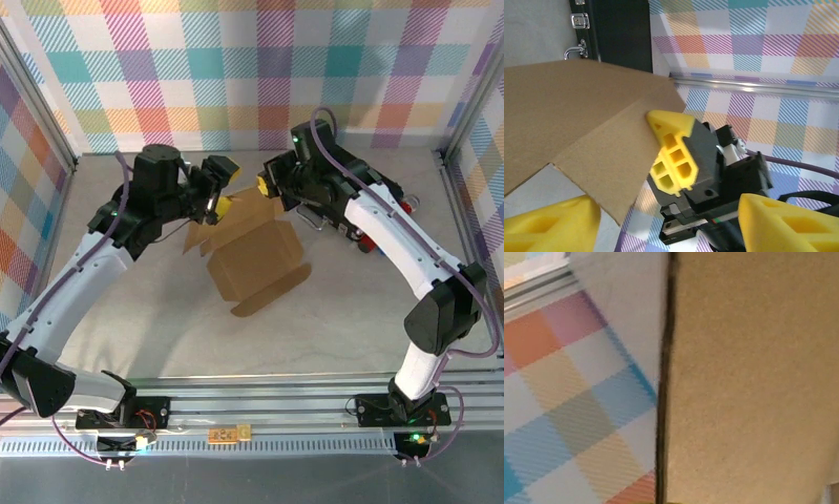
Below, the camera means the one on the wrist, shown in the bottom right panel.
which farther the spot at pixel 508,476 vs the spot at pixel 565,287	spot at pixel 565,287
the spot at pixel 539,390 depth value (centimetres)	72.1
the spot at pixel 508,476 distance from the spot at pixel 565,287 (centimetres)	34.9
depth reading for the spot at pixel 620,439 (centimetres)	73.8
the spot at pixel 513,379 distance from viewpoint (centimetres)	71.3
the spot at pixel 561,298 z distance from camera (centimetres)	79.3
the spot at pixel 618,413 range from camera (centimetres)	75.3
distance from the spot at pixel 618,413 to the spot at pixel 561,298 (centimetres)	24.1
